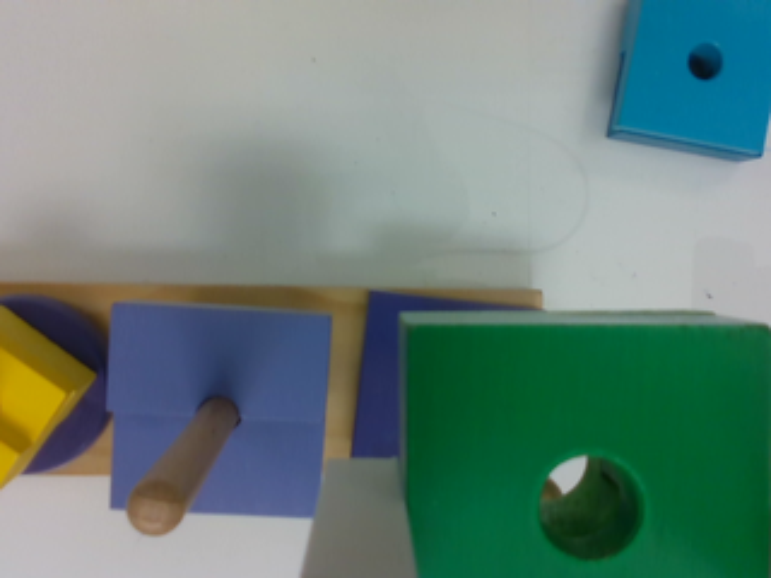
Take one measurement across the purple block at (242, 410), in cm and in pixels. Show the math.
Actual size ≈ 7.5 cm
Edge pixels: (110, 403), (324, 415)
Size in the image = √((324 − 110)² + (415 − 403)²) = 214 px
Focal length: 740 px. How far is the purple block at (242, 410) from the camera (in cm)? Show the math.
Depth = focal length × actual size ÷ size in the image = 740 × 7.5 ÷ 214 = 25.9 cm
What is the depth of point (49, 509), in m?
0.346
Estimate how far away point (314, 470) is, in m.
0.272
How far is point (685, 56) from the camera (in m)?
0.333
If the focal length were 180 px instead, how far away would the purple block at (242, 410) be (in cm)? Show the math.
Depth = focal length × actual size ÷ size in the image = 180 × 7.5 ÷ 214 = 6.3 cm
